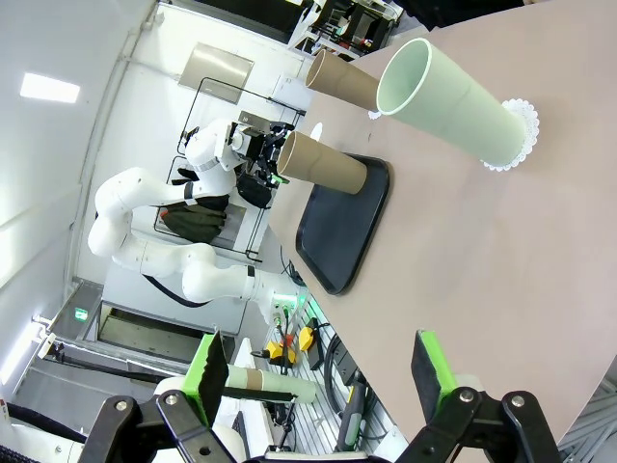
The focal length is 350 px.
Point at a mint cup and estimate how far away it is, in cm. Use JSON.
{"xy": [425, 91], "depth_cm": 27.4}
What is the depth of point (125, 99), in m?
3.687
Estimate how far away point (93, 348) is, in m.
3.434
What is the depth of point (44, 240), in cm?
286.2
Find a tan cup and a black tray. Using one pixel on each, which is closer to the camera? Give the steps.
Tan cup: pixel (305, 159), depth ~ 60.3 cm
Black tray: pixel (339, 221), depth ~ 71.5 cm
Comparison: 60.3 < 71.5
Closer: tan cup
